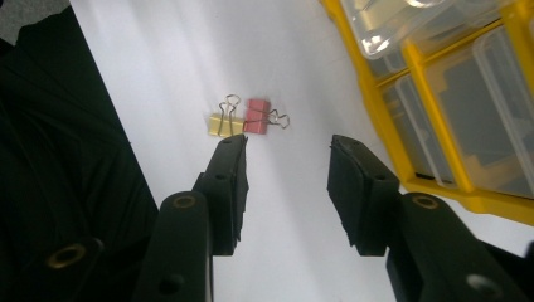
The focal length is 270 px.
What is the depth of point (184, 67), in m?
0.350
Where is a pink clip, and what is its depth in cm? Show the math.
Pixel: (256, 120)
Edges: (255, 132), (260, 99)
Apparent size = √((260 - 255)² + (132 - 99)²) = 33 px
Physical size ≈ 4.0 cm
Distance from the camera = focal length · physical size / apparent size = 270 · 4.0 / 33 = 32.7 cm
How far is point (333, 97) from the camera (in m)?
0.355
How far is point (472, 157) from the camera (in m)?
0.219
